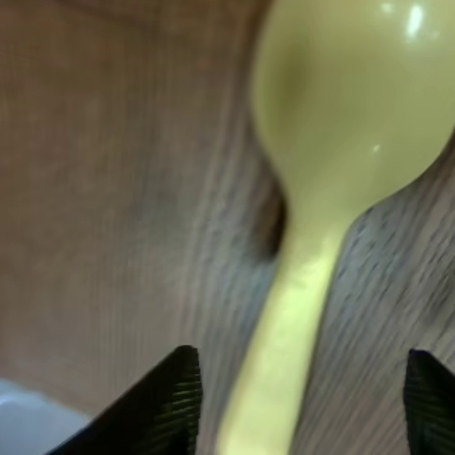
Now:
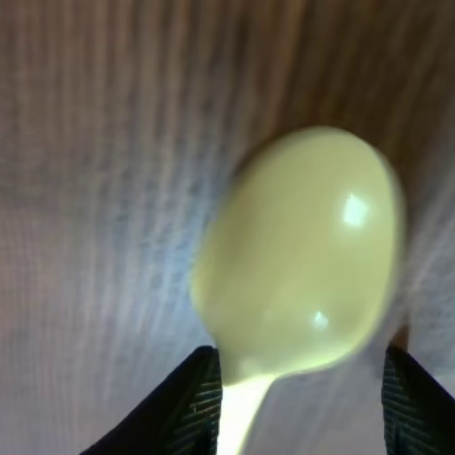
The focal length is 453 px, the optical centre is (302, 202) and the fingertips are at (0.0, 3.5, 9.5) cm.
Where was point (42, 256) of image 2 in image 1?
[172, 107]
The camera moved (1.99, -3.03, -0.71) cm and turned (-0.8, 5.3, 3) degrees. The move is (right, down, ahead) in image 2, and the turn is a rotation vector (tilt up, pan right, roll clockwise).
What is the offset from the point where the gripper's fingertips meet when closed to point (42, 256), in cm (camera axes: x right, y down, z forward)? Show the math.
Match in image 1: (172, 107)
Lens distortion: small
Without the rotation = (172, 107) rotated by (0.8, -5.3, -3) degrees = (120, 106)
Shift in y = 106 − 256 = -150 px
Pixels from centre = 106 − 202 = -96 px
Depth = (focal length × move down − pixels from centre × move ahead) / shift = (453 × (-3.03) − (-96) × (-0.71)) / (-150) = (-1372.59 − 68.16) / (-150) = -1440.75 / (-150) = 9.6 cm
Right of the camera = (x − centre x) × depth / focal length = (42 − 302) × 9.6 / 453 = -5.5 cm
Down from the camera = (y − centre y) × depth / focal length = (256 − 202) × 9.6 / 453 = 1.1 cm
Offset = (right, down, depth) − fingertips = (-5.5, 1.1, 9.6) − (0.0, 3.5, 9.5) = (-5.5, -2.4, 0.1) cm
Is that point where the fingertips would close? no
